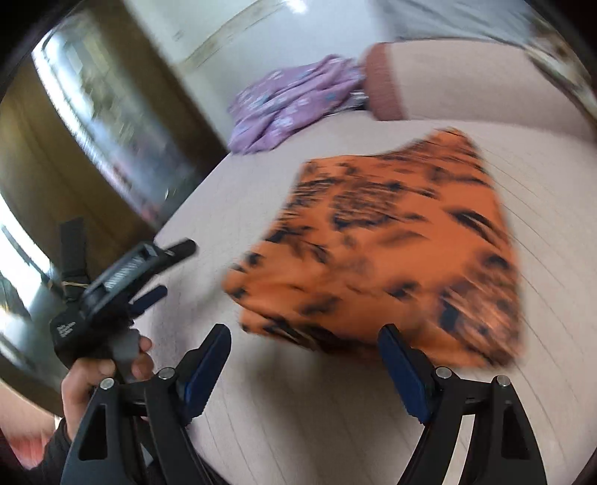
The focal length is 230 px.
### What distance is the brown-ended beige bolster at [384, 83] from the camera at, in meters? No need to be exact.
0.38 m.

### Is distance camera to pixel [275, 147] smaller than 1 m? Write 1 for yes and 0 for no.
1

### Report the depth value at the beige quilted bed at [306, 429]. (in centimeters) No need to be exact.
15 cm.

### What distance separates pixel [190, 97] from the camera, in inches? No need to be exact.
32 in.

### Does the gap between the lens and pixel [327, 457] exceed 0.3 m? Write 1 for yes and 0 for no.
0

